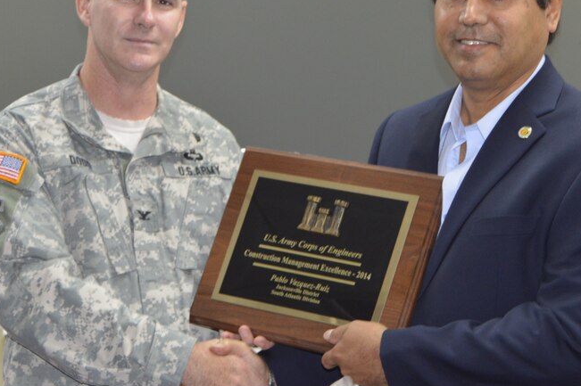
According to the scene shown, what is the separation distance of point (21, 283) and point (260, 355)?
534 millimetres

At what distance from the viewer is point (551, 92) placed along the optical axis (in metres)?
1.92

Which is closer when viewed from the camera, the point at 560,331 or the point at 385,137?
the point at 560,331

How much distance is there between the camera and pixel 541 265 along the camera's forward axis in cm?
182

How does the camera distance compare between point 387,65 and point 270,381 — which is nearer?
point 270,381

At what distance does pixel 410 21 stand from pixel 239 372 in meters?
1.56

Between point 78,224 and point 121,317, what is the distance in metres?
0.24

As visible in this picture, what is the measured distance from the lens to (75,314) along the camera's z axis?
2.24 metres

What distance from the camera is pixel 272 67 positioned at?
11.6 ft

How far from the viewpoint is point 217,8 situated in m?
3.57

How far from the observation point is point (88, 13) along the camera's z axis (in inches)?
101

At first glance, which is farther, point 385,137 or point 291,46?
point 291,46

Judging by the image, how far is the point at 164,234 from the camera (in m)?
2.40

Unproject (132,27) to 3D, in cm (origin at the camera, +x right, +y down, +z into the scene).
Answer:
(-36, -38, 242)

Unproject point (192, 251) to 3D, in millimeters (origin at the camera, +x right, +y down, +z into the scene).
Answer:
(-221, 133, 2415)

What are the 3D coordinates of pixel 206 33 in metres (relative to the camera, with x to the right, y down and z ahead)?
(-0.28, -0.54, 3.59)

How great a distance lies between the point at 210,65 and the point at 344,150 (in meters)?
0.54

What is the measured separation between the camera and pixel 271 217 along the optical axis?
84.5 inches

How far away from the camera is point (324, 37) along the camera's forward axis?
11.5 ft

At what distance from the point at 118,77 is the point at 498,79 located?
3.09 ft

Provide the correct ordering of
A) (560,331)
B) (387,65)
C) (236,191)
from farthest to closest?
1. (387,65)
2. (236,191)
3. (560,331)

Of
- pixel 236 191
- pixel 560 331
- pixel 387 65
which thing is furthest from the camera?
pixel 387 65

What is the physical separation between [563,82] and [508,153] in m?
0.20
